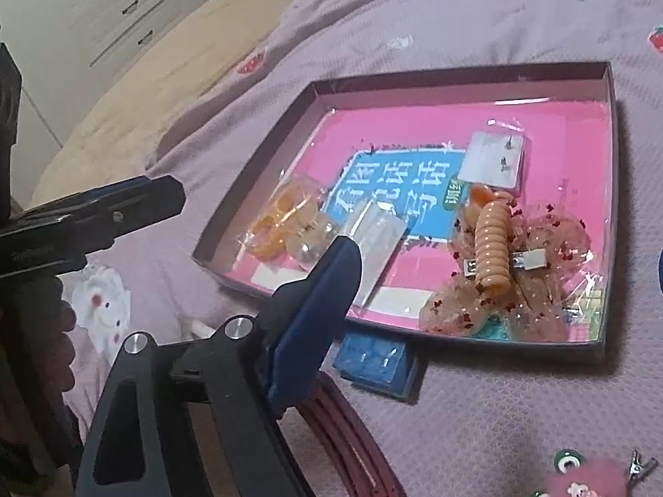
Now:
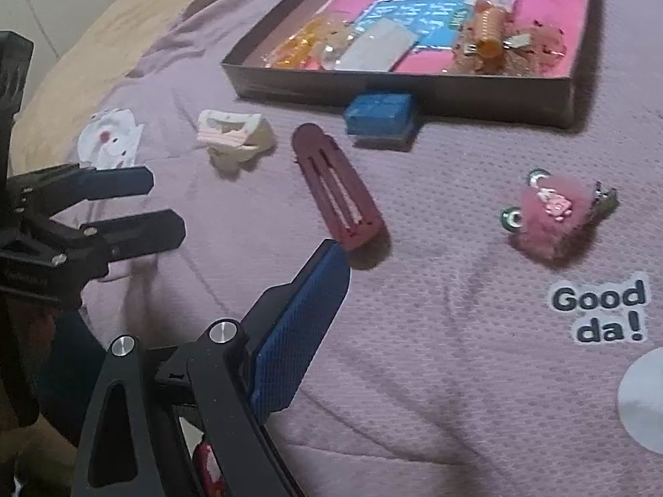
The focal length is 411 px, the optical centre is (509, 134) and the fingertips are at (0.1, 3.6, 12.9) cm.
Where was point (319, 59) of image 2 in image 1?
[296, 257]
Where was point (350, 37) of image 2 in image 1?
[328, 229]
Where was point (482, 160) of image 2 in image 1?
[500, 420]
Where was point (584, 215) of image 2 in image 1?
out of view
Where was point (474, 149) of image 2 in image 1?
[490, 406]
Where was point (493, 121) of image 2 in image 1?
[508, 366]
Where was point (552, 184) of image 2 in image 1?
[584, 477]
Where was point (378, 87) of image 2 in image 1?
[368, 329]
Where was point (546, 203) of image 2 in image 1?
out of view
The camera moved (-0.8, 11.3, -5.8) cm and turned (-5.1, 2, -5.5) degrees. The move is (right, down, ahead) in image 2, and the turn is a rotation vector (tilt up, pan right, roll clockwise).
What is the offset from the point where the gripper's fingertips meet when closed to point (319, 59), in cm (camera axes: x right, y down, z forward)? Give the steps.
In image 1: (296, 257)
Lens distortion: too large to triangulate
Estimated depth: about 31.6 cm
Right of the camera: about -16.1 cm
Down from the camera: about -6.4 cm
Offset = (right, down, depth) - fingertips = (-16.1, -6.4, 31.6) - (0.1, 3.6, 12.9) = (-16.2, -10.0, 18.7) cm
Between the fingers? no
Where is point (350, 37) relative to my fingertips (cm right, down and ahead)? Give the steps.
In image 1: (328, 229)
Lens distortion: too large to triangulate
Estimated depth: about 31.7 cm
Right of the camera: about -13.3 cm
Down from the camera: about -8.1 cm
Offset = (right, down, depth) - fingertips = (-13.3, -8.1, 31.7) - (0.1, 3.6, 12.9) = (-13.4, -11.7, 18.8) cm
Between the fingers? no
